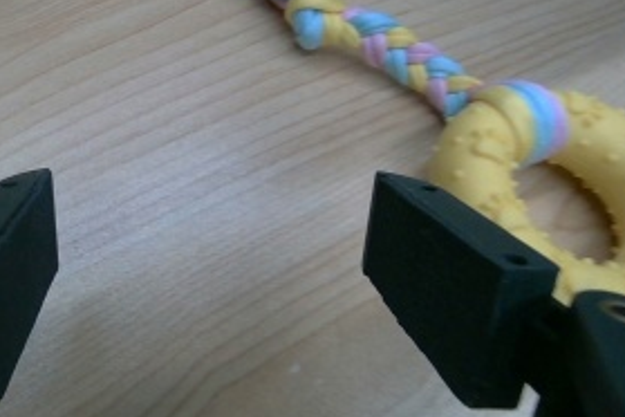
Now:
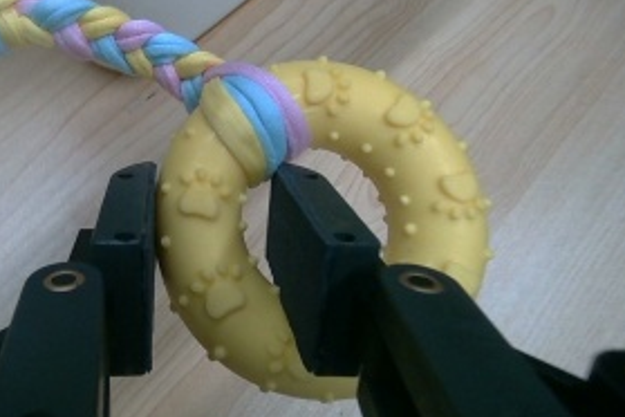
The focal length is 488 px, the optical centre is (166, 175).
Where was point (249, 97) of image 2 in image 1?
moved
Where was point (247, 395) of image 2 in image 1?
hidden
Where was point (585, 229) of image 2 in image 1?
out of view
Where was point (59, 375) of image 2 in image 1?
on the gripper
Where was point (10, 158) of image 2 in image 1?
out of view
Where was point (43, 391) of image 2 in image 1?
on the gripper
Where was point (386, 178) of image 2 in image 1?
moved
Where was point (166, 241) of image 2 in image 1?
moved
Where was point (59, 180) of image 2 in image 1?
[229, 30]
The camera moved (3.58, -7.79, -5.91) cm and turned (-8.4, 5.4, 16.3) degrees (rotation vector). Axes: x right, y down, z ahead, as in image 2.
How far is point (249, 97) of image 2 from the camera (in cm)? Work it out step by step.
Same point in image 1: it moved, so can't triangulate
Depth by eye ≈ 9.1 cm
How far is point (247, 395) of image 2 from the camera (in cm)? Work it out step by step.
Same point in image 1: hidden, so can't triangulate
Depth by eye ≈ 18.8 cm
